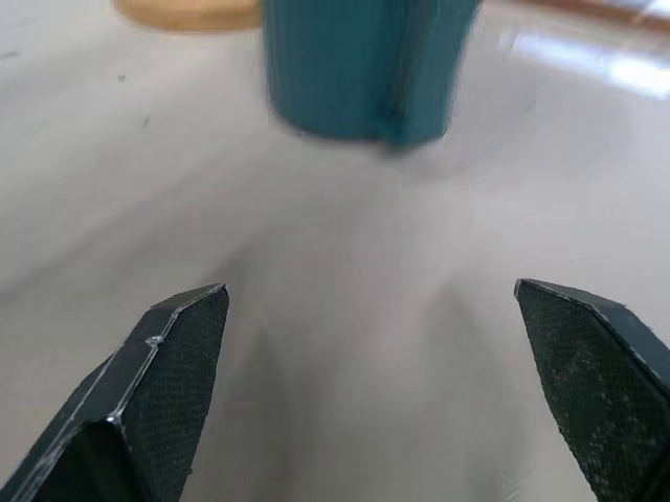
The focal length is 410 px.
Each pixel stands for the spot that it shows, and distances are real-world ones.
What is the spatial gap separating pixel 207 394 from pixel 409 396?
0.164 feet

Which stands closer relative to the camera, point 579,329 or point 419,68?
point 579,329

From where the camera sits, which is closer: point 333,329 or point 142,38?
point 333,329

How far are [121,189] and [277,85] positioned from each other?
0.07 meters

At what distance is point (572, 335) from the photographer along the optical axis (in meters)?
0.08

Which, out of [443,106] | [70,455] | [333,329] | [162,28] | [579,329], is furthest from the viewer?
[162,28]

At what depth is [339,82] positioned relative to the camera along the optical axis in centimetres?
15.4

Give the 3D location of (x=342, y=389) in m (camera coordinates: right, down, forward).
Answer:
(0.003, 0.035, 0.105)

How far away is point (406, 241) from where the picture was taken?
14.1 cm

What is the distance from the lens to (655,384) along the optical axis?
5.8 cm

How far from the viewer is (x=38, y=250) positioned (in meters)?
0.13

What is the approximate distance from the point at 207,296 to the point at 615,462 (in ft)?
0.26

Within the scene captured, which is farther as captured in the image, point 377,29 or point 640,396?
point 377,29

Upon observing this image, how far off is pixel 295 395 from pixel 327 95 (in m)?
0.11

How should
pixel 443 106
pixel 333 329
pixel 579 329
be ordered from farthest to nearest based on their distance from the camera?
pixel 443 106, pixel 333 329, pixel 579 329

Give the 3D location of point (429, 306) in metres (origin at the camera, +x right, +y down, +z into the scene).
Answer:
(0.030, 0.017, 0.123)

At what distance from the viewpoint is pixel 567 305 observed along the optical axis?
0.08 metres

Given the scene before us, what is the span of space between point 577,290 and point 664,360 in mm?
26

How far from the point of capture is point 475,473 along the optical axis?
0.09 m

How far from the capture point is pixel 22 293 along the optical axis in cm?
12.0

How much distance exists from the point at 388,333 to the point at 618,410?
60mm

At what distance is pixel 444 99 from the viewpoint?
0.16 meters

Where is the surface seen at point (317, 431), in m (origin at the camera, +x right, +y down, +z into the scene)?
(-0.003, 0.042, 0.097)
